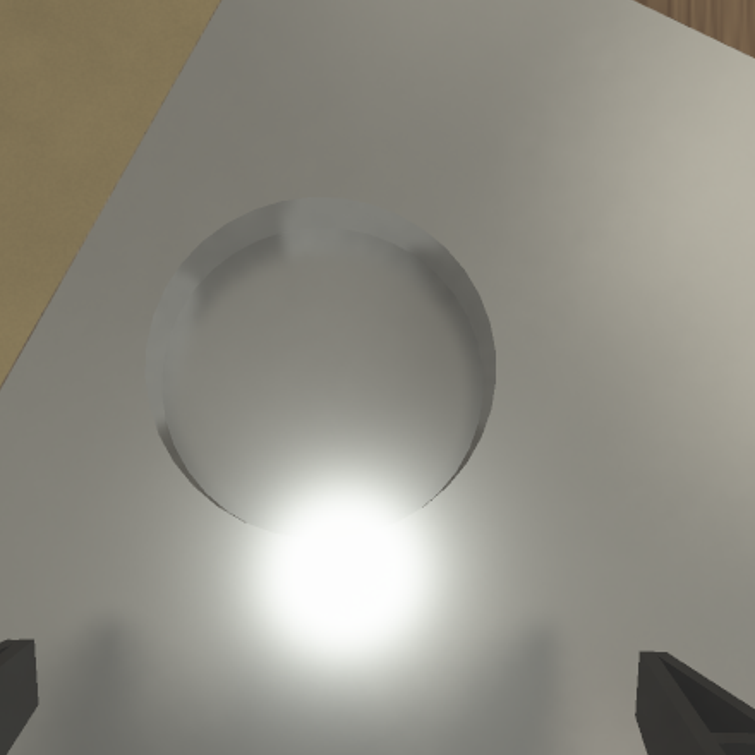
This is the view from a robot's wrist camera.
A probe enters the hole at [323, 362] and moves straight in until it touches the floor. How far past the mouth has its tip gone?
0.5 in
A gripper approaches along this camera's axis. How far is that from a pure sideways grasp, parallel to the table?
79°
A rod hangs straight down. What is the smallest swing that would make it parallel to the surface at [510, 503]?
90°
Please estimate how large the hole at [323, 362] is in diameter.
2.1 in
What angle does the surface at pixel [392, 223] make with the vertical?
0°
